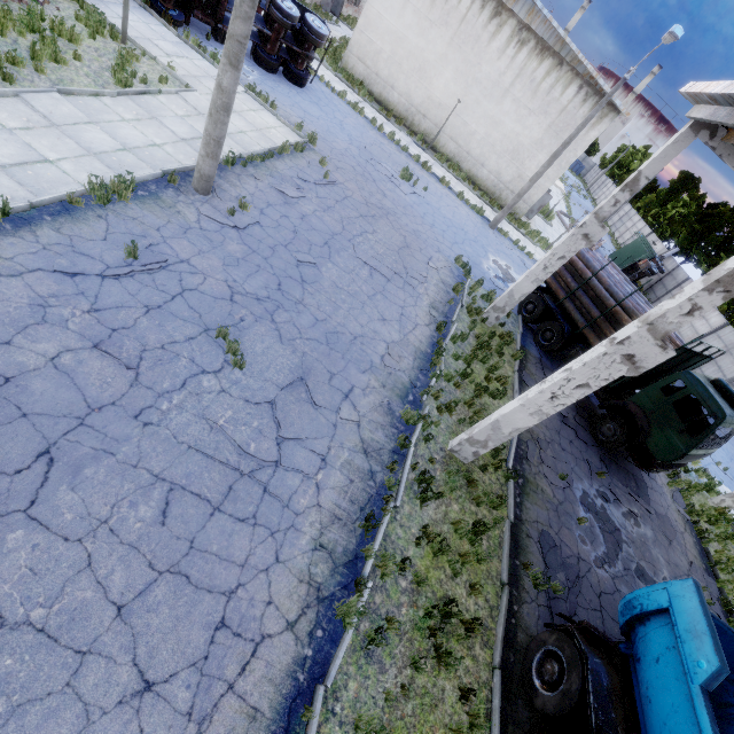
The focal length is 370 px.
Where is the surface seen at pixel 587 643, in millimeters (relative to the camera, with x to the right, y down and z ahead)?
(3772, 4732, 6270)

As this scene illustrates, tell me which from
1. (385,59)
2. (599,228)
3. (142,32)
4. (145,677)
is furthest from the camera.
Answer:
(385,59)

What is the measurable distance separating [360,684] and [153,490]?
414 cm

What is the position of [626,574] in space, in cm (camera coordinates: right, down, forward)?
(709, 565, 1002)

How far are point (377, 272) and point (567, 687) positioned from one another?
10.9m

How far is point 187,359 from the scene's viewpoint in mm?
6875

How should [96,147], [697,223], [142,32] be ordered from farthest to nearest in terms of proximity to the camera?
[697,223], [142,32], [96,147]

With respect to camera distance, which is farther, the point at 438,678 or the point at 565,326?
the point at 565,326

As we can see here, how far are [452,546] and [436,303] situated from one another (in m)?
8.18

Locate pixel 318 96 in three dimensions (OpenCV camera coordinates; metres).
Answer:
(-2.62, -14.53, 19.75)

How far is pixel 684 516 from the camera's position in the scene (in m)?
13.8

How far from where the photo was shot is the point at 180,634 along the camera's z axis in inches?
183

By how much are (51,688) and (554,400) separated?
831cm

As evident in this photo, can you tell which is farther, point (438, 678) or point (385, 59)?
point (385, 59)

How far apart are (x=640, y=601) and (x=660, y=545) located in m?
7.99

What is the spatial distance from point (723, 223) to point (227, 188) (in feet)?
169

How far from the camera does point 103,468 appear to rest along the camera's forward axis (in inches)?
206

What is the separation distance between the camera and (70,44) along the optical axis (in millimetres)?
10719

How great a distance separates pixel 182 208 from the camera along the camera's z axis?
919 centimetres

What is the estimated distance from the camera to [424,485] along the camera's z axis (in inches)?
305

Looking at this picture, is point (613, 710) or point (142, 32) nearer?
point (613, 710)

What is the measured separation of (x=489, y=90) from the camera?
23.2 meters

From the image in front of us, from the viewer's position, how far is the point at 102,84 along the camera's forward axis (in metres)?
10.4
